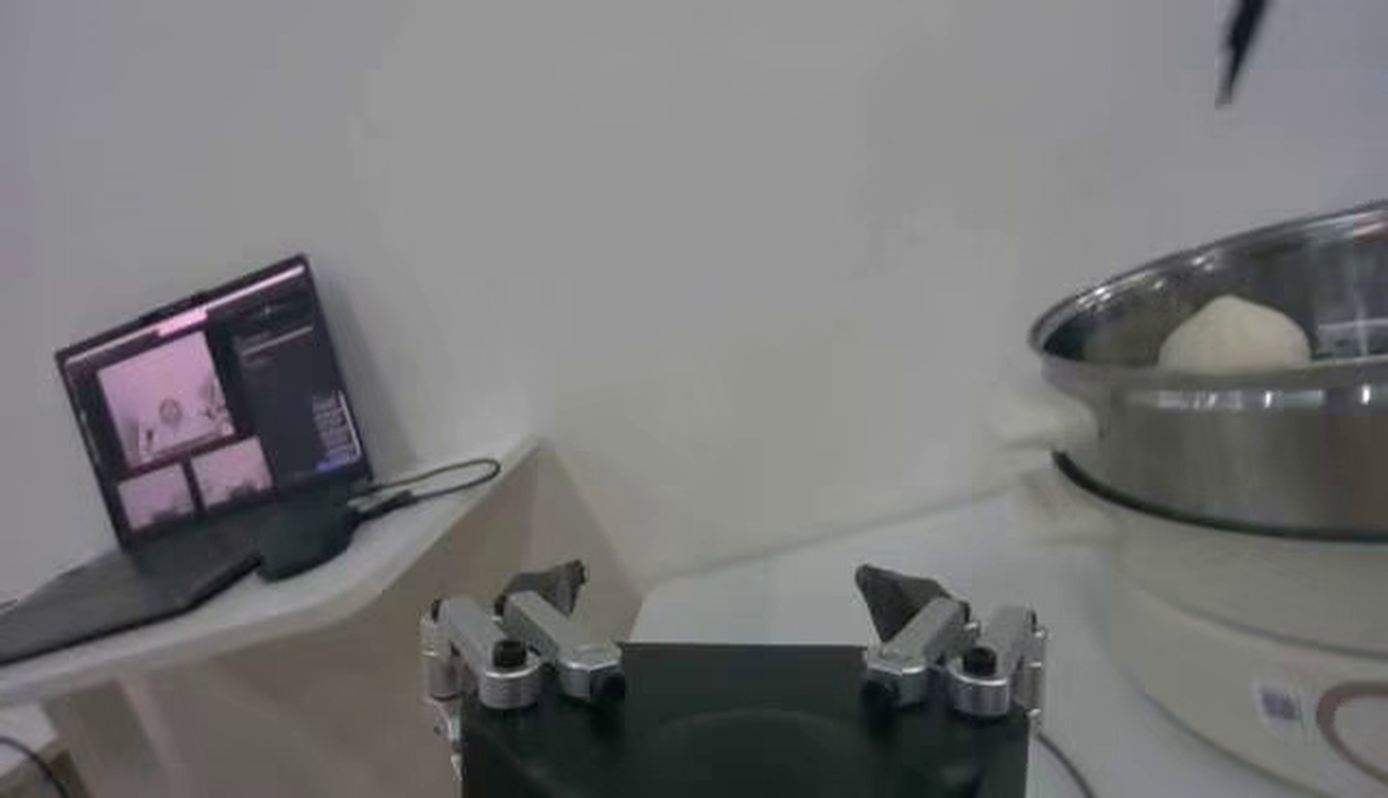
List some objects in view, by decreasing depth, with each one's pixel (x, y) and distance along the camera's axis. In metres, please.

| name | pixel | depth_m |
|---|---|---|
| black laptop | [215, 421] | 0.774 |
| white steamed bun | [1230, 332] | 0.417 |
| metal steamer pot | [1297, 454] | 0.275 |

